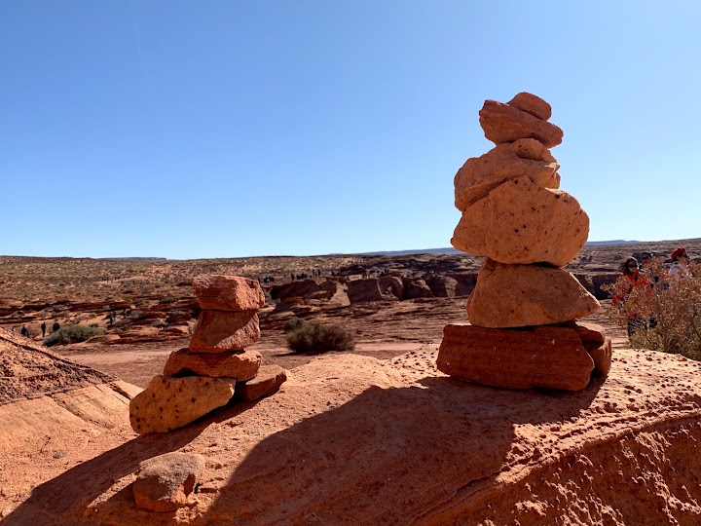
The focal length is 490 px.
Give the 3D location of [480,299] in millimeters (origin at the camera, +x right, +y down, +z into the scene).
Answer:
(1686, 474, 6301)

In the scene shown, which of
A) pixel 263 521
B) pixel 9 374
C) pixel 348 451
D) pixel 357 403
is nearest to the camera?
pixel 263 521

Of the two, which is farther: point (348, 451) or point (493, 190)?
point (493, 190)

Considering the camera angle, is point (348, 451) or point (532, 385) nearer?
point (348, 451)

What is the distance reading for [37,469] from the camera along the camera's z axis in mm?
5406

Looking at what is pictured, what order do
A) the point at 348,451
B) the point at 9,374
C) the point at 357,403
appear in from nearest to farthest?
the point at 348,451, the point at 357,403, the point at 9,374

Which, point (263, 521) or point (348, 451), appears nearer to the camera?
point (263, 521)

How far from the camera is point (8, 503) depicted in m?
4.61

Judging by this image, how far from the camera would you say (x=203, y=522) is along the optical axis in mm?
3729

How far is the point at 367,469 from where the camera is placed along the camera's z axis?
417cm

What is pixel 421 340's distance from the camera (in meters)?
16.7

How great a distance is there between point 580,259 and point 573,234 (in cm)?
4992

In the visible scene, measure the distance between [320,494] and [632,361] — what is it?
17.9 ft

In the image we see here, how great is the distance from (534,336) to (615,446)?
1471mm

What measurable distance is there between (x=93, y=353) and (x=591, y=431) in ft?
56.8

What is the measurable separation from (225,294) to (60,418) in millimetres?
3494

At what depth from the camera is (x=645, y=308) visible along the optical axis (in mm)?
9172

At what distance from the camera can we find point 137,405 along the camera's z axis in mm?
5395

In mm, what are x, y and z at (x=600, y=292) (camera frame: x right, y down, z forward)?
(13036, 1550, 25359)

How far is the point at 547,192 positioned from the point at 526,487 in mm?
3426

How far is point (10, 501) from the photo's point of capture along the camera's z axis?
15.2ft

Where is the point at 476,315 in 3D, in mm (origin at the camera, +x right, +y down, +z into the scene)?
(1635, 676, 6301)

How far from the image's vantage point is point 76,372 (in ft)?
25.7
